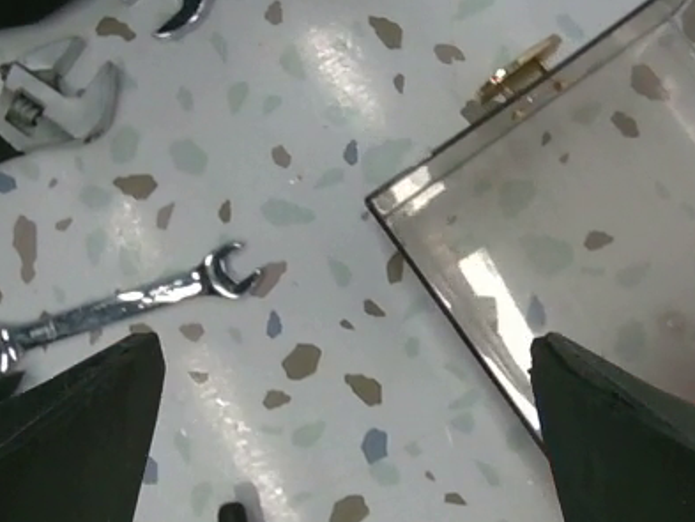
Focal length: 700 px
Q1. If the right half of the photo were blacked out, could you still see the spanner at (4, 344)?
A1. yes

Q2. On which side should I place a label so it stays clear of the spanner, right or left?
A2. right

